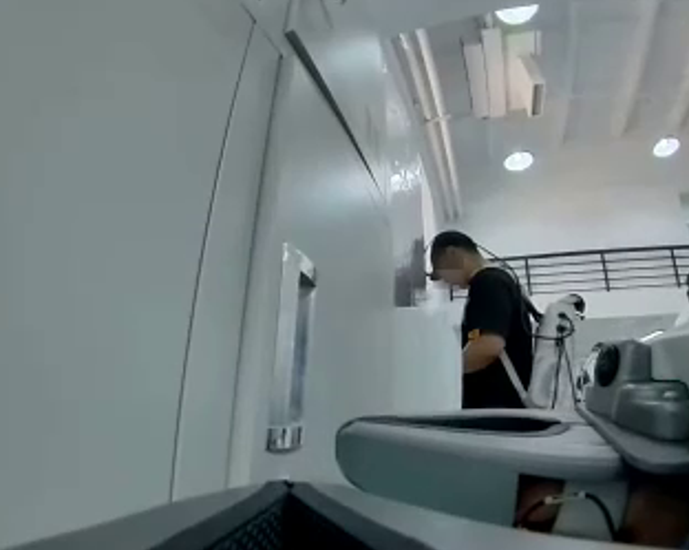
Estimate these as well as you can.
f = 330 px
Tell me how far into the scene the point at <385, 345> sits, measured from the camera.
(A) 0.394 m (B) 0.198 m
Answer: A
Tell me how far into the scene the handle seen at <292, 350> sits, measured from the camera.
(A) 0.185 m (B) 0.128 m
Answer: A
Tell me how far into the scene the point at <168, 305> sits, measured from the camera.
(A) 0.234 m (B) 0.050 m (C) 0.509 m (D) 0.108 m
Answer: D
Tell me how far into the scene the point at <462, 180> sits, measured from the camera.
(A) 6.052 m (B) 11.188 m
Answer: A
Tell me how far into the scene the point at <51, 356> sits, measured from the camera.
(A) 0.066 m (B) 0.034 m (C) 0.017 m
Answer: A
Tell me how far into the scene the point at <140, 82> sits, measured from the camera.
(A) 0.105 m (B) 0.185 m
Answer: A
